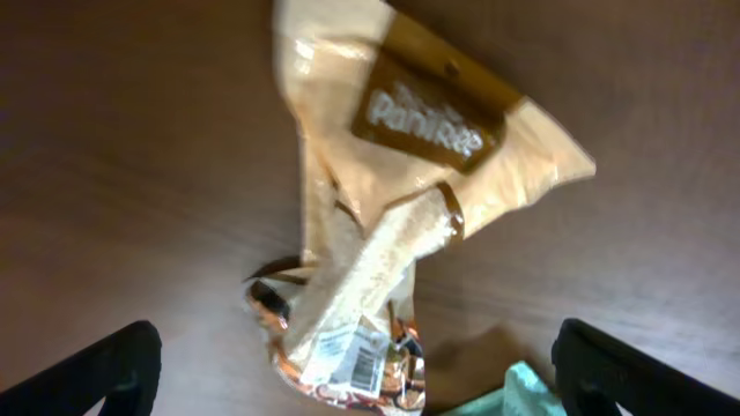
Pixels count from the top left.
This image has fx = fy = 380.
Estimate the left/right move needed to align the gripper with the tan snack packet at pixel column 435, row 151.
Right 2.9 centimetres.

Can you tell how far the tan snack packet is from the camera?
16.5 centimetres.

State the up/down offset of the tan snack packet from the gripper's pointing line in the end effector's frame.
Up 2.2 centimetres.

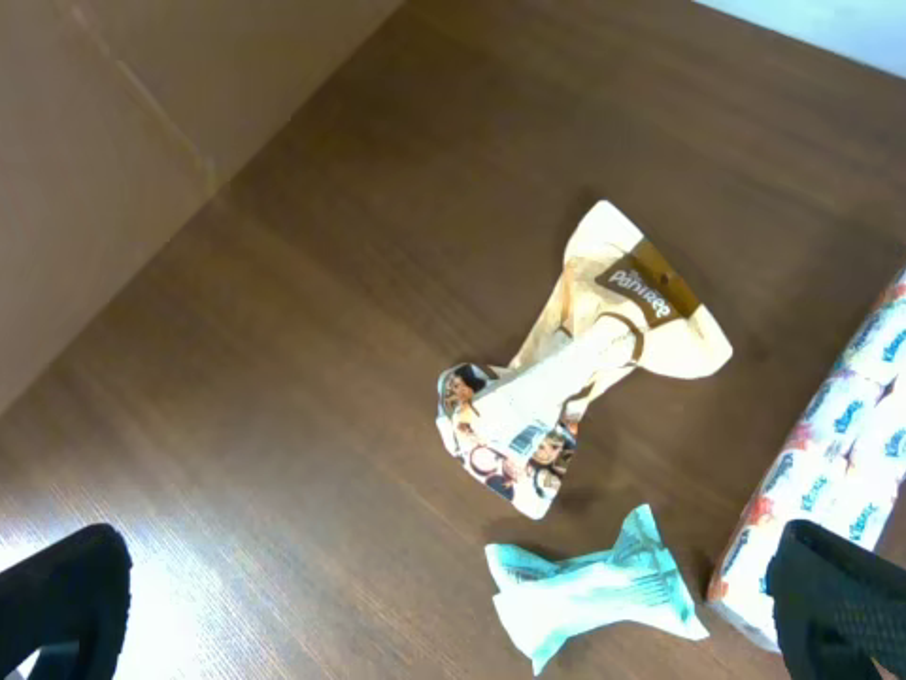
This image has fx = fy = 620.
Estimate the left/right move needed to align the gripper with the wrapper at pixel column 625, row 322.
Right 10.6 centimetres.

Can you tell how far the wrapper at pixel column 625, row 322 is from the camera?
43.0 centimetres.

